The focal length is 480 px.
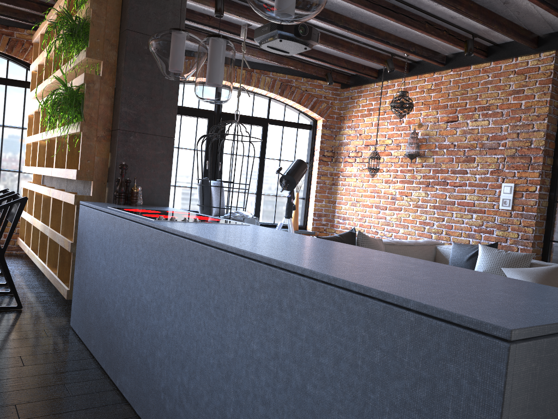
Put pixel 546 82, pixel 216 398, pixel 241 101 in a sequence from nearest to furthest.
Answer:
pixel 216 398, pixel 546 82, pixel 241 101

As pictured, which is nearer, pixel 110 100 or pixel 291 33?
pixel 110 100

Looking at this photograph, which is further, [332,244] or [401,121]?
[401,121]

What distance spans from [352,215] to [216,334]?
5.16m

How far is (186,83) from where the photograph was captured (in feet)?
21.4

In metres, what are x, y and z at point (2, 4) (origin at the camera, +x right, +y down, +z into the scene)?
(-2.72, -2.05, 4.76)

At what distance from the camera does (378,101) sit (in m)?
6.27

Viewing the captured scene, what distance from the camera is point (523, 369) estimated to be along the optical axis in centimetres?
78

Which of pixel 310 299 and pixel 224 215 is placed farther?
pixel 224 215

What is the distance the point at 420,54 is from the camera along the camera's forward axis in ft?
16.9

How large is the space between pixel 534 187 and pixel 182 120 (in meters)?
40.9

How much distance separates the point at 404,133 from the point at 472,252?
193 cm

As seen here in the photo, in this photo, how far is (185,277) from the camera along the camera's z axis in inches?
69.3

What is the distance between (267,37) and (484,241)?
299 centimetres

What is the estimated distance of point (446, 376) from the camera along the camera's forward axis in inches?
33.2

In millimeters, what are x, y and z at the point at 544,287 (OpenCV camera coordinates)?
(690, 194, 1258)

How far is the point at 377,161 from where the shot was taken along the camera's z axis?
5.85 meters

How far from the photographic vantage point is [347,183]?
6658 millimetres

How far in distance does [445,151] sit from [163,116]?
10.9ft

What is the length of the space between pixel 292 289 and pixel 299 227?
584cm

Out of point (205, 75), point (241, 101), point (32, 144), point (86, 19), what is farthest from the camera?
point (241, 101)

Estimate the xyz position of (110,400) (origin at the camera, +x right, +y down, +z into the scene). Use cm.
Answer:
(-77, 86, 221)

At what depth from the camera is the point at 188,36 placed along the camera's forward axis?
287 cm
